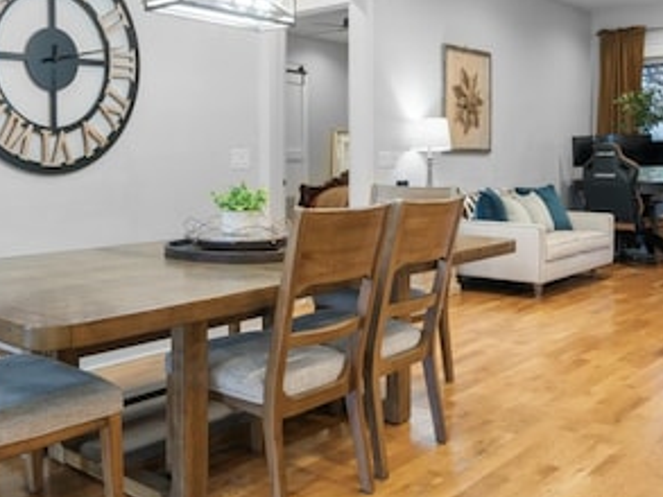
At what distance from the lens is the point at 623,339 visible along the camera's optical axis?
184 inches

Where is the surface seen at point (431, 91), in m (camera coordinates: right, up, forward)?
(0.78, 1.26, 6.27)

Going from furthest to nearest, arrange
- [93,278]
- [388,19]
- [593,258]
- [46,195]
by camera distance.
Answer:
[593,258]
[388,19]
[46,195]
[93,278]

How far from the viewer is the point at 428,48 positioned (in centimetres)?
619

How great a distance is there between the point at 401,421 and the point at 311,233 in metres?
1.33

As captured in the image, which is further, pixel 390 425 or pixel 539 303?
pixel 539 303

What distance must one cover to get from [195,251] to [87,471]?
2.52 feet

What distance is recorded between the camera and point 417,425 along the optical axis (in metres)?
3.16

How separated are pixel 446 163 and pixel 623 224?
212cm

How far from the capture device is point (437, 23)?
6.30 meters

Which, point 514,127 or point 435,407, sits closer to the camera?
point 435,407

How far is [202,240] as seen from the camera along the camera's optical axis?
2.71m

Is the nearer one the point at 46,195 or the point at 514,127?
the point at 46,195

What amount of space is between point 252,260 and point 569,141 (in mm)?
6673

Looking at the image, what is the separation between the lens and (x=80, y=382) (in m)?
2.04

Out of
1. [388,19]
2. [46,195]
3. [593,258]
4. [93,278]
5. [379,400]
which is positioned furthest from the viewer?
[593,258]

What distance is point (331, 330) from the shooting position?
2272 millimetres

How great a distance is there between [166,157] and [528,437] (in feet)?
7.02

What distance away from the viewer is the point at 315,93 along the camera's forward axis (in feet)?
30.0

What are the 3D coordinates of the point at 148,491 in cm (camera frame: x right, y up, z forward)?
(-54, -70, 233)

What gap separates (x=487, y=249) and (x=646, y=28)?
657 centimetres

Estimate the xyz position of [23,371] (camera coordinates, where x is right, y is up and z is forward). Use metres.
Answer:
(-0.85, -0.34, 2.14)

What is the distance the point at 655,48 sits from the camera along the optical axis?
341 inches
